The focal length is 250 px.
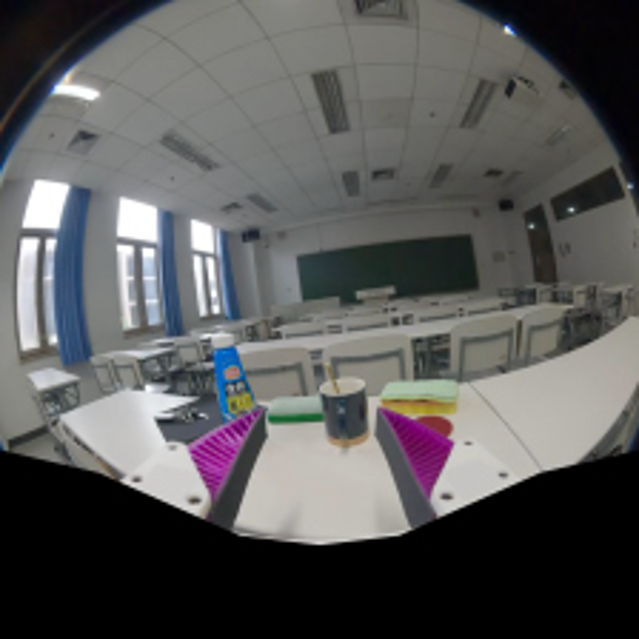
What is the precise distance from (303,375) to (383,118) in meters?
2.982

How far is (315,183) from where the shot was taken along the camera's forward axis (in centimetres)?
400.8

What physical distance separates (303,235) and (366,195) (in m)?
1.963

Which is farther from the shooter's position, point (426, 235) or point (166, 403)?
point (426, 235)

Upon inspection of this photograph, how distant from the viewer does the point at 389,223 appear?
570.1 cm

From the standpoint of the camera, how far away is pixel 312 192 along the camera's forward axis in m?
4.375

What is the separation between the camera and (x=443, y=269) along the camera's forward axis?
544.2 centimetres

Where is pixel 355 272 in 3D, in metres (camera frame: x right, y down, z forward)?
(0.827, -1.084, 5.776)

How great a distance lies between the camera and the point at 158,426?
1.575 feet

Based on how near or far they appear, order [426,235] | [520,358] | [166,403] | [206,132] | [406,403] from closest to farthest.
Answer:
[406,403] < [166,403] < [520,358] < [206,132] < [426,235]

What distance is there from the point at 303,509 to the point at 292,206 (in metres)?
5.391

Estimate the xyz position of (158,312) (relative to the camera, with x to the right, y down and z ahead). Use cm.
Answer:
(-279.2, -10.7, 366.1)

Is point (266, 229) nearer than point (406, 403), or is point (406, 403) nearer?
point (406, 403)

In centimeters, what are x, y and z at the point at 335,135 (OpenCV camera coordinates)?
(19.4, -233.5, 254.9)

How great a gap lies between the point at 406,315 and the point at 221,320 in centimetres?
448.4

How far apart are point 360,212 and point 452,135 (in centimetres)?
348.3

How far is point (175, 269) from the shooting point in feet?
12.744

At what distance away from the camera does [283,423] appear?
1.622 feet

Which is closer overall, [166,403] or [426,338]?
[166,403]

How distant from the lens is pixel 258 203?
14.602ft

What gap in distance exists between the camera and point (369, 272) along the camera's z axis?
572.2 centimetres

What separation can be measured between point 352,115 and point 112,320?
159.32 inches

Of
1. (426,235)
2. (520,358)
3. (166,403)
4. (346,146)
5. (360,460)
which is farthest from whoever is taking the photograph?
(426,235)
